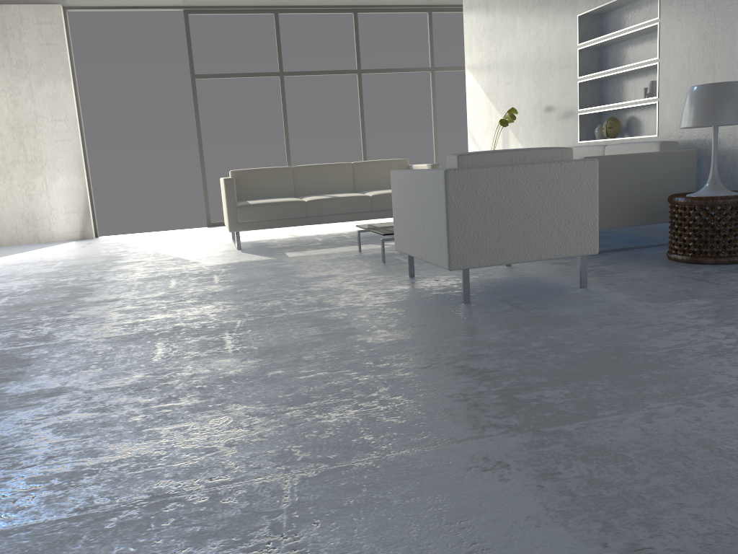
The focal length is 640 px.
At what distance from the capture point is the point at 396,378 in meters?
1.93

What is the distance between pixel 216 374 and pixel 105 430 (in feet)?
1.48

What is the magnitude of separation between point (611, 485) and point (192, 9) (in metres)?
7.36

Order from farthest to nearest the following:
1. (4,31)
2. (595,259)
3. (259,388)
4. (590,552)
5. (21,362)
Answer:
(4,31) → (595,259) → (21,362) → (259,388) → (590,552)

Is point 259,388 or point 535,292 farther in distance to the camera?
point 535,292

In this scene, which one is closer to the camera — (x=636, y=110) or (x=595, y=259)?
(x=595, y=259)

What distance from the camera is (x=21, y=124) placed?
6848 millimetres

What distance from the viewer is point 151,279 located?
4.08m

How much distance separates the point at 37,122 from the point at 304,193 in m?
3.23

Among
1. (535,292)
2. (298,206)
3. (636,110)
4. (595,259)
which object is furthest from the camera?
(298,206)

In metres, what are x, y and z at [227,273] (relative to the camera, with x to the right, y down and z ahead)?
(-0.92, -0.03, 4.14)

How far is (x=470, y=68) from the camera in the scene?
23.0ft

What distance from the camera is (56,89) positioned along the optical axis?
6.89 m

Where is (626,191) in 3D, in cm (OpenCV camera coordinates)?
(156, -52, 386)

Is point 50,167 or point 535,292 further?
point 50,167

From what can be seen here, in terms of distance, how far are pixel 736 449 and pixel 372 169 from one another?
16.4 feet

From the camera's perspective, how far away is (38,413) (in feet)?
6.01

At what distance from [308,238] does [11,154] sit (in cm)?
360

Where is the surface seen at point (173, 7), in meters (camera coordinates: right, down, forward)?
(-2.19, -3.01, 7.16)

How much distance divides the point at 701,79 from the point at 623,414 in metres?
3.13

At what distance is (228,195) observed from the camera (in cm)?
521

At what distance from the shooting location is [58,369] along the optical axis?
88.6 inches

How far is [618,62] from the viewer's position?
4.94 m
